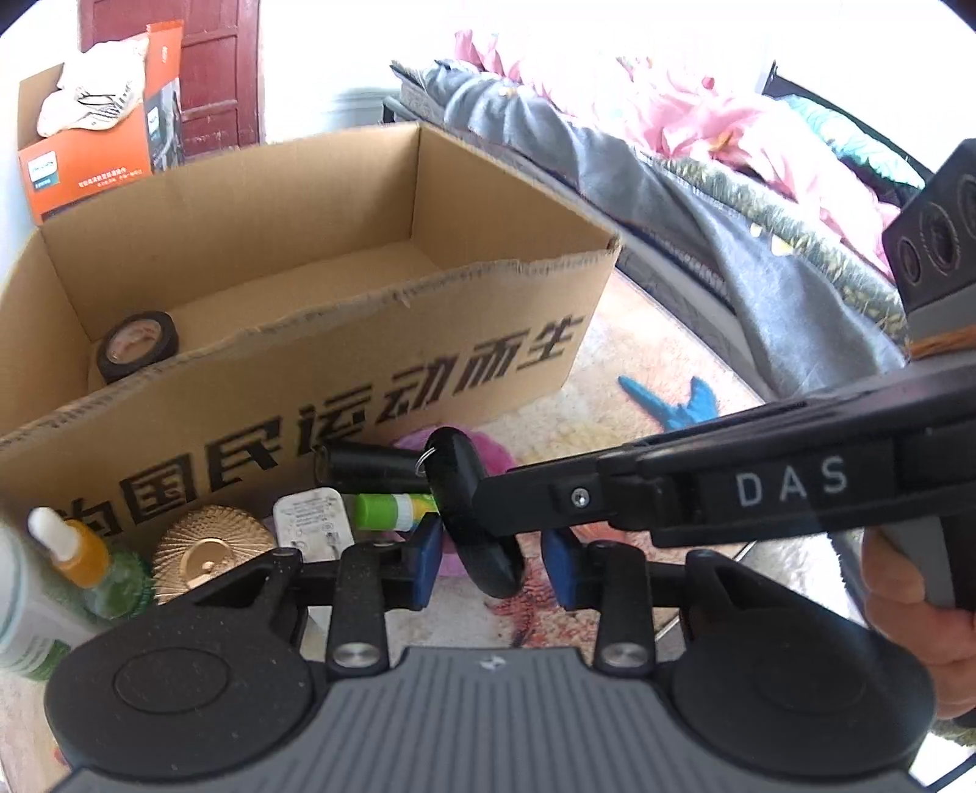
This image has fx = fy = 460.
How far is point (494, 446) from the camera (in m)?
0.223
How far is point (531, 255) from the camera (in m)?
0.269
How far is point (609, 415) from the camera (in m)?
0.288
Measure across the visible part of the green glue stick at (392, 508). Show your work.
Real size ≈ 1.6 cm
Edge pixels: (392, 494), (392, 531)
Size in the image = 531 − 494 = 37 px
